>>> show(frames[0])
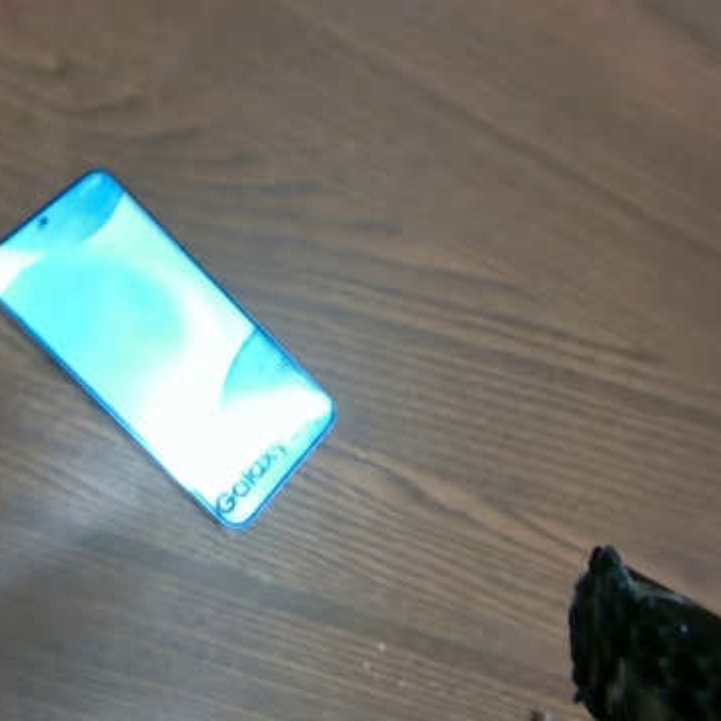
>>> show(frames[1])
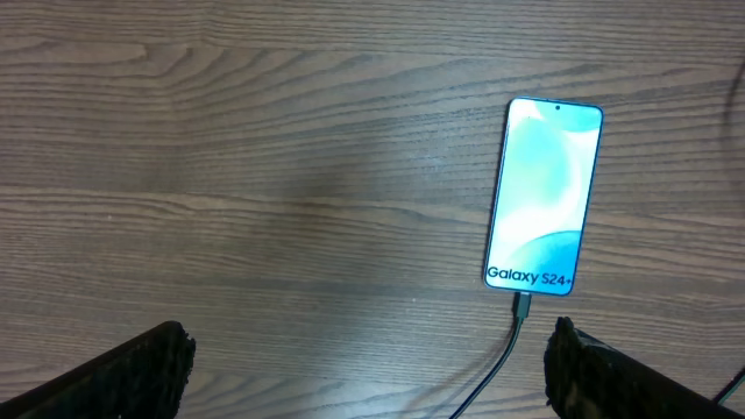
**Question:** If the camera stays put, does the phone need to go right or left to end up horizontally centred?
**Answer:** Left

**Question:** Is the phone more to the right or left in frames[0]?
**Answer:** Left

